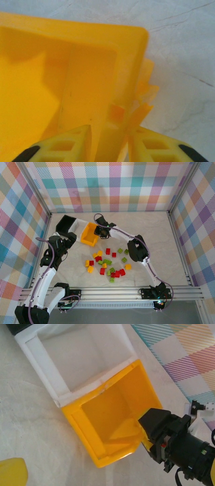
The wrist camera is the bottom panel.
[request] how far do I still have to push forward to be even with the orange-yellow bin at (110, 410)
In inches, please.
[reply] 10.7in.
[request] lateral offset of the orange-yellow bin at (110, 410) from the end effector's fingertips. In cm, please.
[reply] 1.4cm left.
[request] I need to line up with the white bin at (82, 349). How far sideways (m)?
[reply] 0.071m left.
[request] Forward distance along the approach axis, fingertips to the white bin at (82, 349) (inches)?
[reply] 12.5in.
